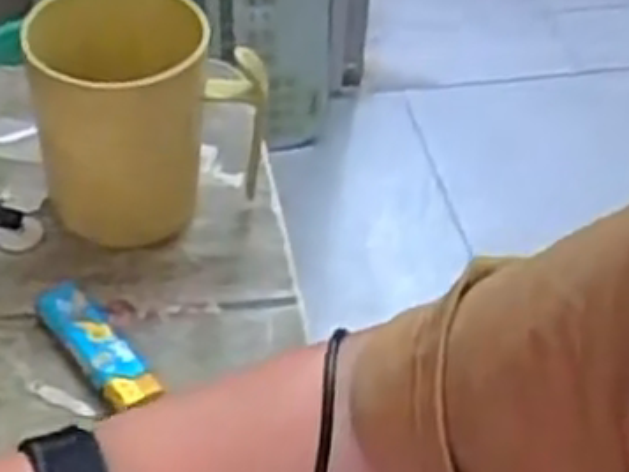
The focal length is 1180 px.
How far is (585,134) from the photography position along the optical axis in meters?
1.843

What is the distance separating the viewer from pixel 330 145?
1.757 metres

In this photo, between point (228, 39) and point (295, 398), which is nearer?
point (295, 398)

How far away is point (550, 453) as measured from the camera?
0.326 metres

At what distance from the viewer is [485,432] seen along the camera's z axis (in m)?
0.336

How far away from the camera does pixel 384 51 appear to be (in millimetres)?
1908

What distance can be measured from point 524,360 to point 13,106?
417mm

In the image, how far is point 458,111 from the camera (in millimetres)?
1865

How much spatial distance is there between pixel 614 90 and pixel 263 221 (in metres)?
1.416

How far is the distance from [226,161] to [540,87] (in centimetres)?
134.4

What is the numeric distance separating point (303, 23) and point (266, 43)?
0.069 meters

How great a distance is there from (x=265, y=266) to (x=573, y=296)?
0.279m

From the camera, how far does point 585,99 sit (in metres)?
1.902

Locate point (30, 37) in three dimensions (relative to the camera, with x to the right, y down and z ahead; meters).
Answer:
(-0.129, -0.090, 0.532)

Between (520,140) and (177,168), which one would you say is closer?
(177,168)

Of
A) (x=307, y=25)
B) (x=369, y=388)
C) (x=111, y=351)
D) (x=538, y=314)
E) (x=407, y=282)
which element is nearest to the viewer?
(x=538, y=314)

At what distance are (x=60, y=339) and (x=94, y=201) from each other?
74mm

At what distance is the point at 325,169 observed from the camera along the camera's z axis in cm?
170.9

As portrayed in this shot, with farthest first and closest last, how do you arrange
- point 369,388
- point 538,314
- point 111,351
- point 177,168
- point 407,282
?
1. point 407,282
2. point 177,168
3. point 111,351
4. point 369,388
5. point 538,314

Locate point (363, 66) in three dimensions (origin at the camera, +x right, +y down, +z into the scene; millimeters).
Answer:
(78, -271, 1877)

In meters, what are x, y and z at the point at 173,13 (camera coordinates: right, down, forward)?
(-0.069, -0.109, 0.576)

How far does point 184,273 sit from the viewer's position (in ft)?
1.895

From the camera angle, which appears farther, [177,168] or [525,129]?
[525,129]
